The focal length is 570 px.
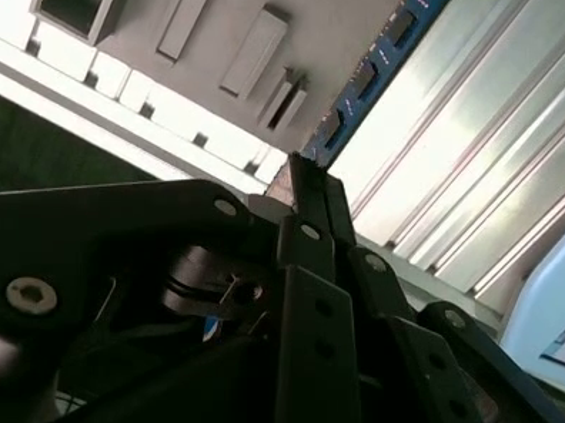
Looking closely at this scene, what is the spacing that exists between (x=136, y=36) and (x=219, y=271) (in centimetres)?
27.3

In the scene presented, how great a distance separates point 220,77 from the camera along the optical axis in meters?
0.353

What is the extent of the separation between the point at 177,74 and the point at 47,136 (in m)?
1.013

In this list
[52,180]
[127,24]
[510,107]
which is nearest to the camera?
[127,24]

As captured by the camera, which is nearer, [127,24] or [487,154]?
[127,24]

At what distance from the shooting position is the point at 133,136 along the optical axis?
388mm

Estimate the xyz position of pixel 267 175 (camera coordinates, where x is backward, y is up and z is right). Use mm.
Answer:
(-394, 24, -11)

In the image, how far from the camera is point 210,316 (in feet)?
0.360

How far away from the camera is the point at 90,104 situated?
1.225 feet

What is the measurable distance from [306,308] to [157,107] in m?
0.306

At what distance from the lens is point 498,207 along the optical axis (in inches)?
15.73

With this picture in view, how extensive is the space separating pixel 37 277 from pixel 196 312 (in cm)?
3.9

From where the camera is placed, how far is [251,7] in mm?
333

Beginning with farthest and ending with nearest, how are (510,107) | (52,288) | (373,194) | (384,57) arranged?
1. (373,194)
2. (510,107)
3. (384,57)
4. (52,288)

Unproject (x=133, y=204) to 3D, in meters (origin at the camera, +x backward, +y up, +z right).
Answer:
(-0.098, 0.001, -0.026)

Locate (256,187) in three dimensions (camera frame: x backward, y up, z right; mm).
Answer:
(-397, 17, -19)

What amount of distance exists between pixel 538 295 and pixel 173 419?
380mm

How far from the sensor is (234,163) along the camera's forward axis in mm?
390

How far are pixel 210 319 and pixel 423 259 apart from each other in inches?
13.19

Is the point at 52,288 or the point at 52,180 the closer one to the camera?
the point at 52,288

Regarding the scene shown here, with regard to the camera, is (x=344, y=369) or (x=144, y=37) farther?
(x=144, y=37)

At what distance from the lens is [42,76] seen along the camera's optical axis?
36.4cm

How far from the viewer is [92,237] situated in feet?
0.283
